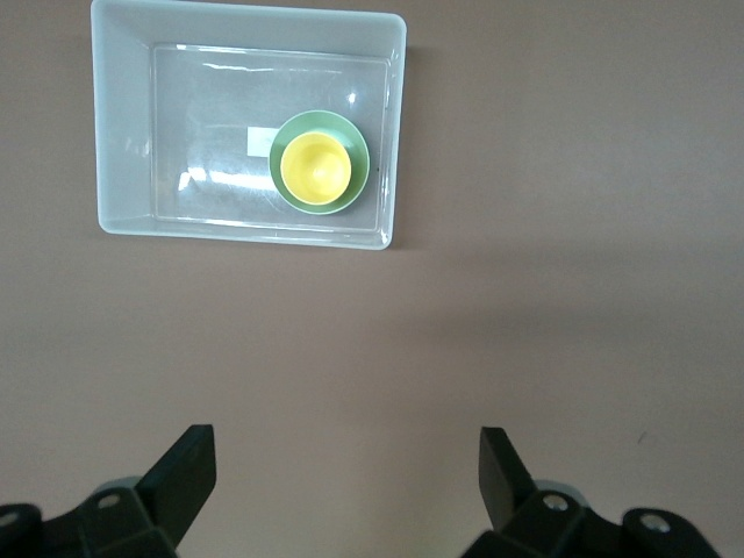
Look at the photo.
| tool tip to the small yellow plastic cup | 40.5 centimeters |
